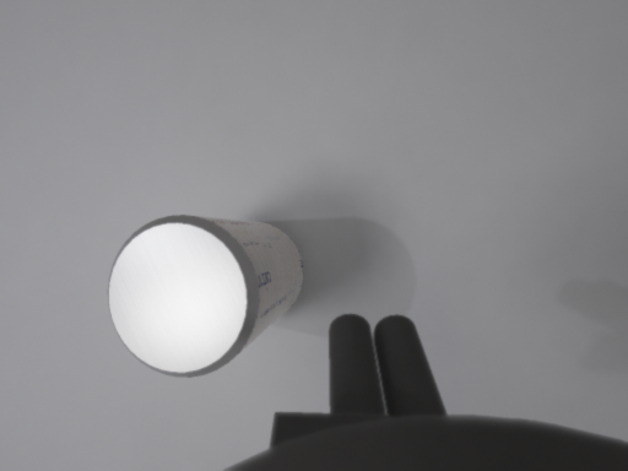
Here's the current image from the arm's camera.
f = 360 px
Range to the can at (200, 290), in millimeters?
158 mm

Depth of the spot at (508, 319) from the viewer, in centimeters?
24.0 cm

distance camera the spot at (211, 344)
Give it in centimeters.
15.7 cm

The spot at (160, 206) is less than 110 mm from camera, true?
no

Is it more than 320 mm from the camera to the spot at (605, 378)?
no

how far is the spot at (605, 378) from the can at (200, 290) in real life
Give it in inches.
10.1 in

